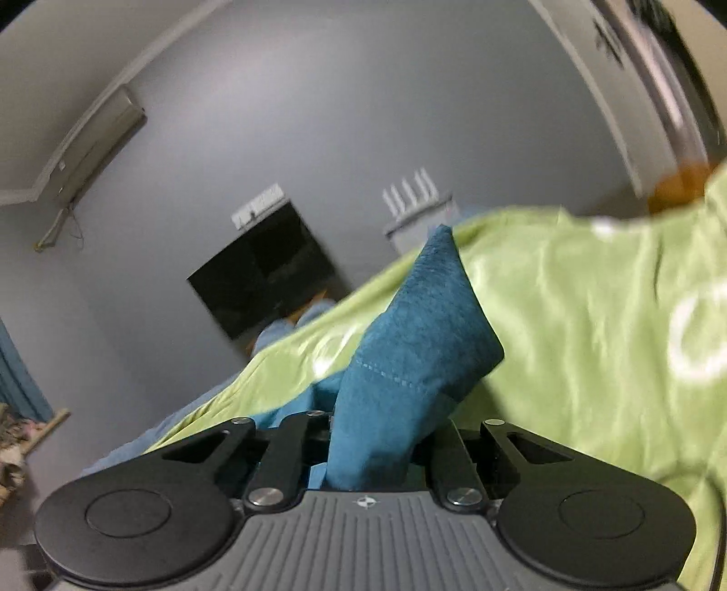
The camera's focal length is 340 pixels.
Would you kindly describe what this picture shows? A tilted view of a room shows a black and grey gripper holding bunched teal fabric in front of a light green cover, with a dark screen on the grey wall behind.
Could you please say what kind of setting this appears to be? It appears to be an indoor room with grey walls, with a light green cover spread out behind the gripper.
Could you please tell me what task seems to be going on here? The gripper seems to be picking up or handling a piece of teal fabric.
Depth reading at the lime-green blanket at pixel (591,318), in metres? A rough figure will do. Around 0.3 meters.
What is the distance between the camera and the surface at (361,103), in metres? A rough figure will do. Around 1.7 meters.
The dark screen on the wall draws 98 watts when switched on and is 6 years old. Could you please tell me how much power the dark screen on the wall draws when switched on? 98 watts
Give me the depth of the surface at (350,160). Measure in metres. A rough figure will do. Around 1.8 meters.
